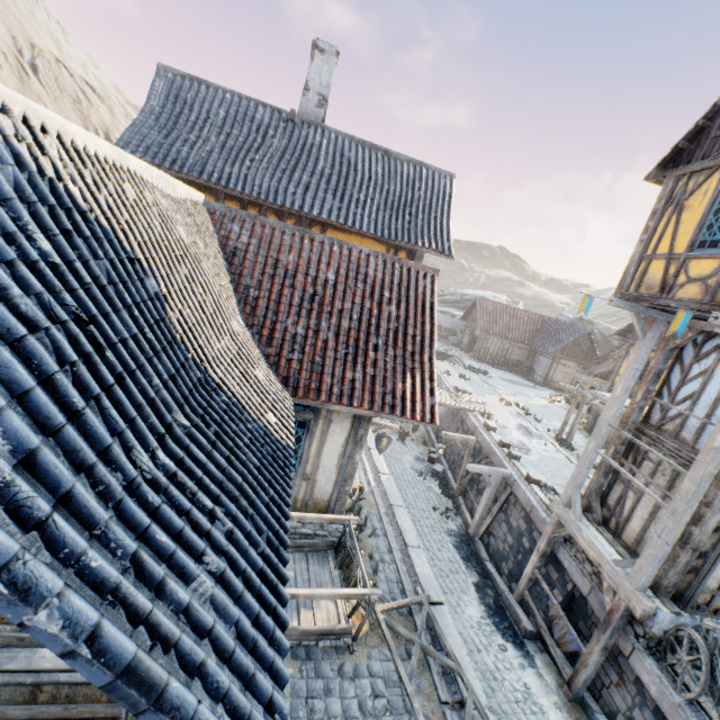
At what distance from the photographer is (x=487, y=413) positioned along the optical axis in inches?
771

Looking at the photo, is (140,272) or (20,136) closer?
(20,136)

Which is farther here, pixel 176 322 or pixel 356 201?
pixel 356 201

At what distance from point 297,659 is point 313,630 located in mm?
440

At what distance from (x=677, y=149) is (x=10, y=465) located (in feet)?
40.9

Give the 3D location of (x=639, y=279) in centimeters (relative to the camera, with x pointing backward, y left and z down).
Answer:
(-857, -666, -191)

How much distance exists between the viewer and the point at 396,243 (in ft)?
38.3

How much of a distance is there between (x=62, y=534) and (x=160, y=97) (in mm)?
13297

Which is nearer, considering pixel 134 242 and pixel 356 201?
pixel 134 242

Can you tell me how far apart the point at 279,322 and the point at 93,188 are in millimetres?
4246

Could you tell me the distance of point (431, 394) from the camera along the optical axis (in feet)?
25.1

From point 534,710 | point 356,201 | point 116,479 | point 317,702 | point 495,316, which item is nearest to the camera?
point 116,479

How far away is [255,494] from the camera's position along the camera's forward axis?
3.26 metres

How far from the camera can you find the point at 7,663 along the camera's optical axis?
2.01 meters

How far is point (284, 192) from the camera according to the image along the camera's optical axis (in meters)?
10.8

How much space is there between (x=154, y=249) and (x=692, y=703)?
11.7 m

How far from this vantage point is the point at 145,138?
9789 mm

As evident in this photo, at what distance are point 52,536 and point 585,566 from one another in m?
11.8

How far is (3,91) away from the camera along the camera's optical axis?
233 centimetres

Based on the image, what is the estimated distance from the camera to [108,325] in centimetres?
247

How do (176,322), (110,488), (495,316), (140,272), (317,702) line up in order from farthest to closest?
(495,316) → (317,702) → (176,322) → (140,272) → (110,488)

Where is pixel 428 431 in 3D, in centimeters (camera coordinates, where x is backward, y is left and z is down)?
(-2353, -445, 467)

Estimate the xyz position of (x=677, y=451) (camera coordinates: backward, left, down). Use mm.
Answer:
(-8531, -7531, 2173)
